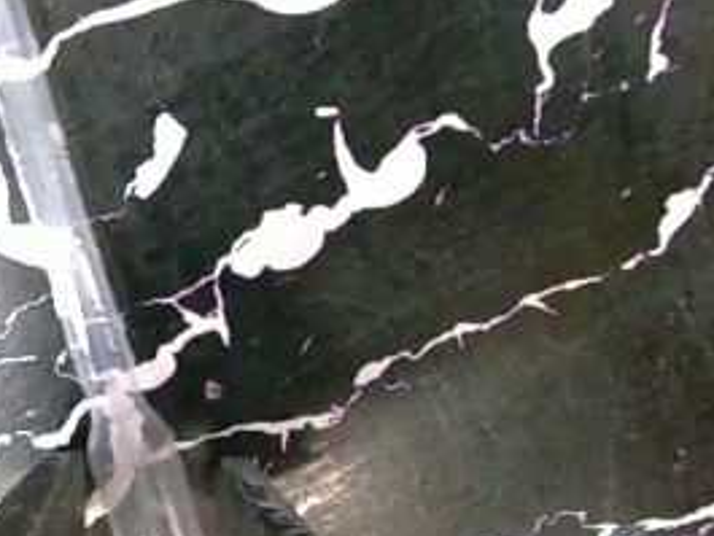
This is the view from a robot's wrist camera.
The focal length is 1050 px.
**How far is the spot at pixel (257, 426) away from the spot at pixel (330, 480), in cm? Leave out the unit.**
1.4

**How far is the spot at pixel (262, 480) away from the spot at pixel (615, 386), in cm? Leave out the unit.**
5.3

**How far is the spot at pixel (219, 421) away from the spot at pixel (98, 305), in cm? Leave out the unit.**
2.4

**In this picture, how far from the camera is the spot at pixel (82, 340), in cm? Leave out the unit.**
13.8

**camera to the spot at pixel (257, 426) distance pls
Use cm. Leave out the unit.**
14.7

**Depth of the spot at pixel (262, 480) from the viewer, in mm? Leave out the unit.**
134

